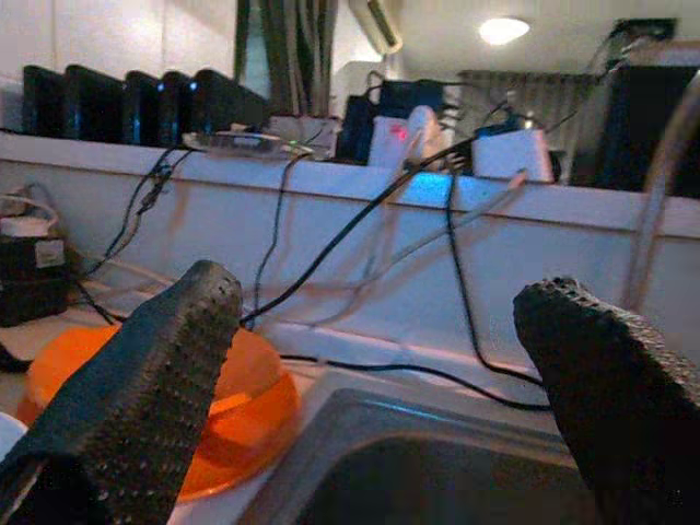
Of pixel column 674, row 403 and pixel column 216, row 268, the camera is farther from pixel column 216, row 268.
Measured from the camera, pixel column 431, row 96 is 49 centimeters away.
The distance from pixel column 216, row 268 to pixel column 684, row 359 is 9 centimeters.
